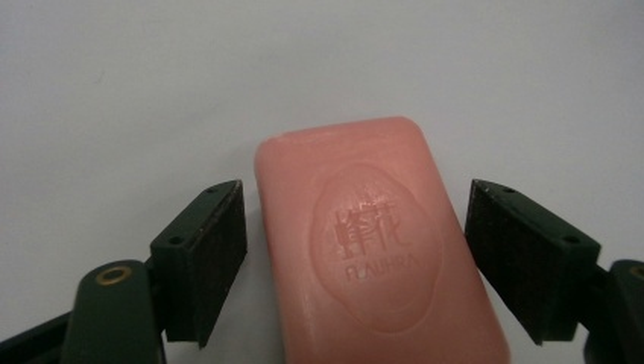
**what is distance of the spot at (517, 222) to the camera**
3.0 inches.

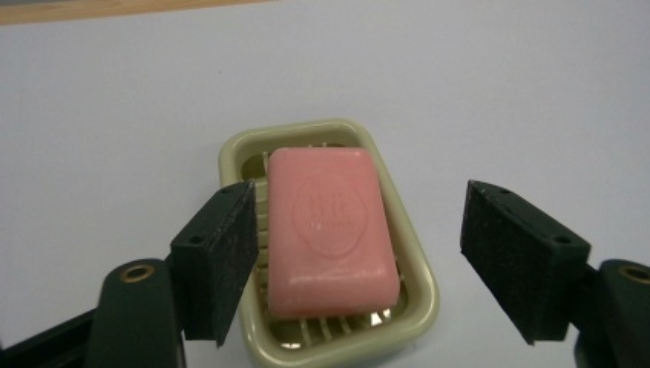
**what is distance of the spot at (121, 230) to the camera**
6.9 inches.

